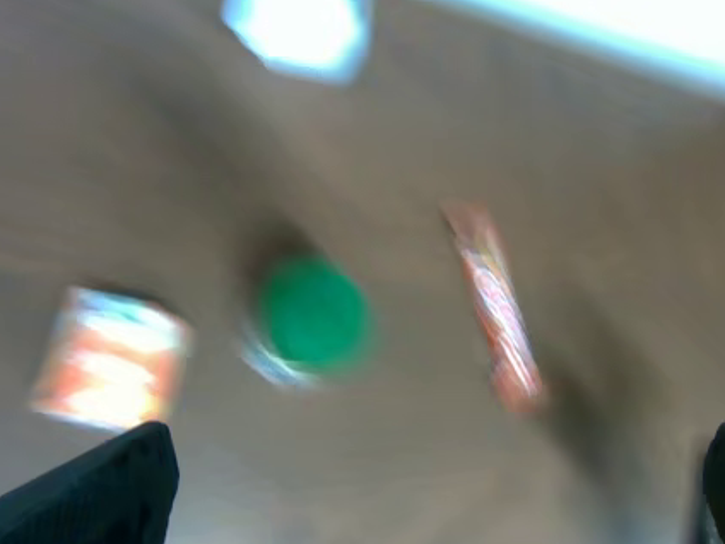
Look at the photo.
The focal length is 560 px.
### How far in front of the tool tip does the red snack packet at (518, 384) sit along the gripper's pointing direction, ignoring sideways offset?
About 34.2 cm along the axis.

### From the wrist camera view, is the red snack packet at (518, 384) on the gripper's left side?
No

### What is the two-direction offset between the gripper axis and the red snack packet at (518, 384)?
It's 7.6 cm right and 26.3 cm down in the gripper's frame.

